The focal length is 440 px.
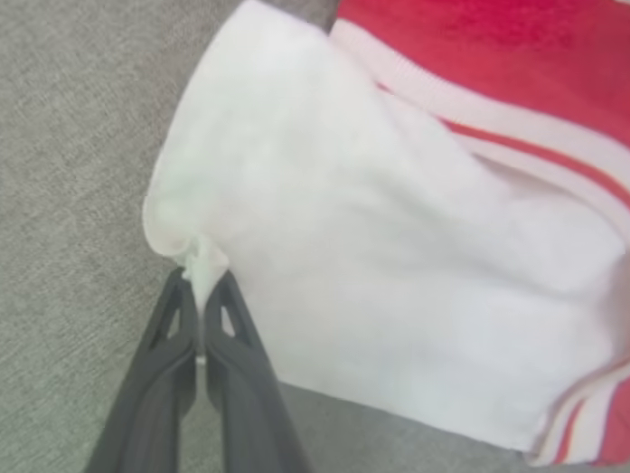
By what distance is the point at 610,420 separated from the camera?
13.3 cm

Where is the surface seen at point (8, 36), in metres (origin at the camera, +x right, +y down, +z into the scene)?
(-0.098, -0.066, 0.126)

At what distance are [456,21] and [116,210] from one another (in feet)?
0.37

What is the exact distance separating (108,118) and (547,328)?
0.14 metres

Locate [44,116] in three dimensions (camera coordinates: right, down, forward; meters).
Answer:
(-0.083, -0.038, 0.123)

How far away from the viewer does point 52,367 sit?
112 mm

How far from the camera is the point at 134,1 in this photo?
13.5 cm

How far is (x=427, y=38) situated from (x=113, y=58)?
94 mm

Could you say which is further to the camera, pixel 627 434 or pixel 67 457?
pixel 627 434

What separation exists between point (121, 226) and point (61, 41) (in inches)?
2.56

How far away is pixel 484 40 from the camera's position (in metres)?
0.14

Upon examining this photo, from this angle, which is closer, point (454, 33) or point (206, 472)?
point (206, 472)

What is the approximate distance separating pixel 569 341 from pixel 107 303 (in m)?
0.12

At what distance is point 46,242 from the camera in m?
0.12

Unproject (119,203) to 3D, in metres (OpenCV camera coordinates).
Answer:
(-0.058, -0.010, 0.123)

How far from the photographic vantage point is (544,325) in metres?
0.12

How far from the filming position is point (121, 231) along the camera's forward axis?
12.2cm

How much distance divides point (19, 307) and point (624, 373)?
164 millimetres

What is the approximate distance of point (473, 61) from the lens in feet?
0.44

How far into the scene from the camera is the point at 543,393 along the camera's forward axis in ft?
0.41

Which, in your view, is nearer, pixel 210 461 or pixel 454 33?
pixel 210 461
